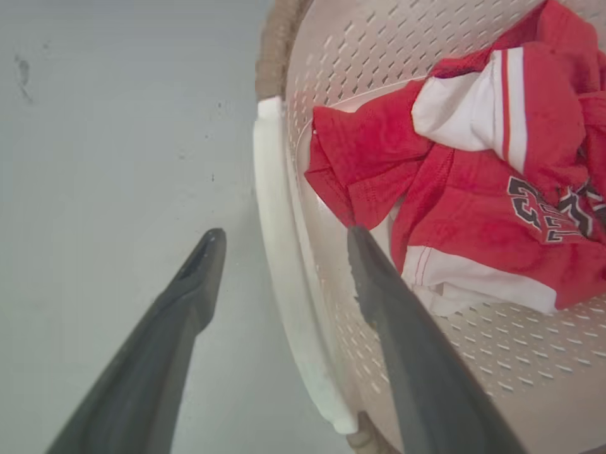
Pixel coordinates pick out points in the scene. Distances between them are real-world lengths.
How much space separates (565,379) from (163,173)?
32.5cm

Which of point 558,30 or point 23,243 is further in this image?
point 23,243

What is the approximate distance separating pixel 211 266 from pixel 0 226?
31.9 centimetres

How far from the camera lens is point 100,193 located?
10.85 inches

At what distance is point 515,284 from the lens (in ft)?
0.75

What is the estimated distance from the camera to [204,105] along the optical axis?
272 mm

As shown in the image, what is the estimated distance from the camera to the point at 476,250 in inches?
9.07

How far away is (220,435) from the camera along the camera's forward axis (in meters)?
0.28

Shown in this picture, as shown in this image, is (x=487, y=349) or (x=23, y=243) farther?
(x=23, y=243)

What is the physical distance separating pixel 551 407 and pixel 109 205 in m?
0.35

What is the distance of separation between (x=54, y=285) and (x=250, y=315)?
185 millimetres

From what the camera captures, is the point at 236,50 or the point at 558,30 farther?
the point at 236,50

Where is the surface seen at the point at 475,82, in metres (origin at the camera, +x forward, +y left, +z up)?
(0.222, -0.125, 0.105)

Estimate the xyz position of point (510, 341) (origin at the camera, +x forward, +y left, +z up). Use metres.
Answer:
(0.216, -0.144, -0.079)

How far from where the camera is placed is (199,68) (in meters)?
0.27

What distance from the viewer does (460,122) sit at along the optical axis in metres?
0.23

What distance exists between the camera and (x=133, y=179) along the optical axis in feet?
0.90
